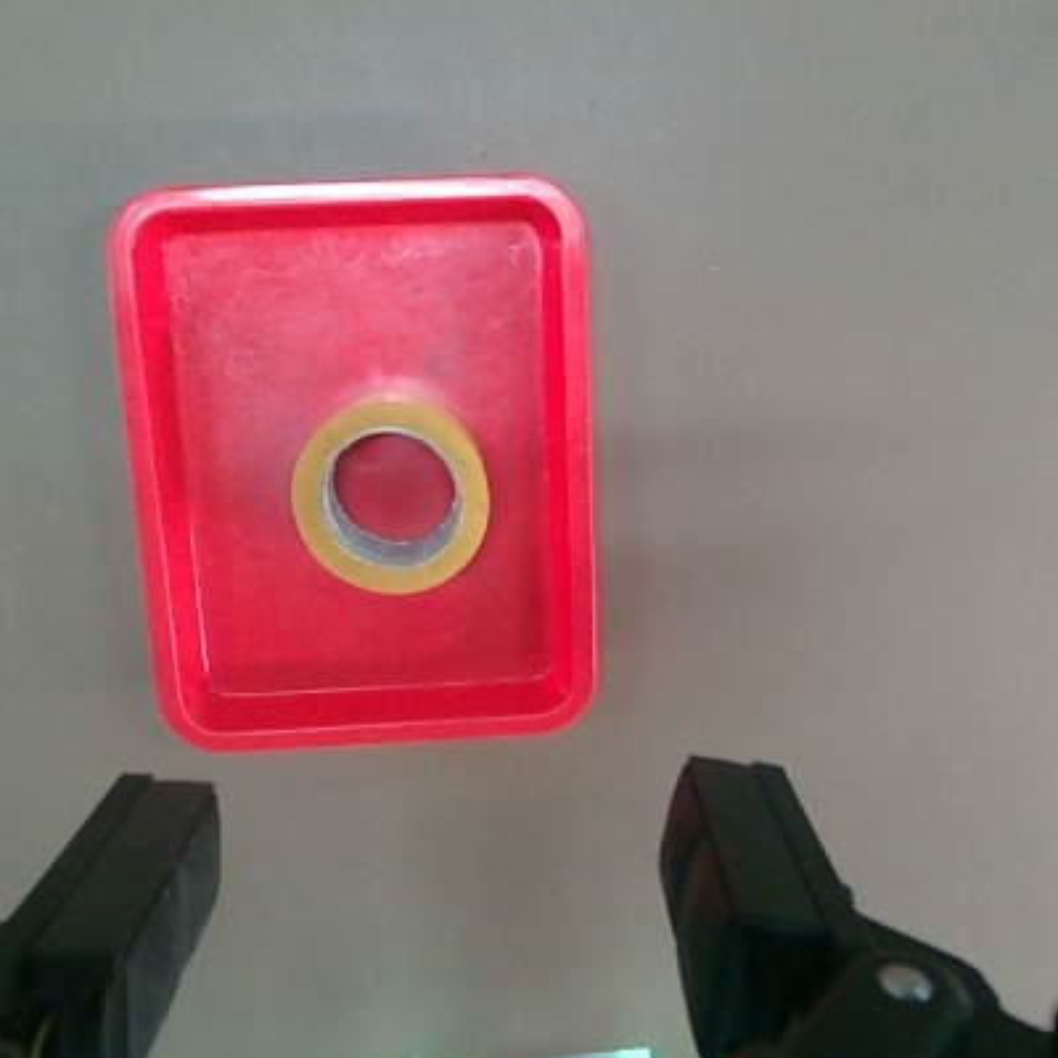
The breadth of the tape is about 11 cm.
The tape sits 59 cm from the camera.
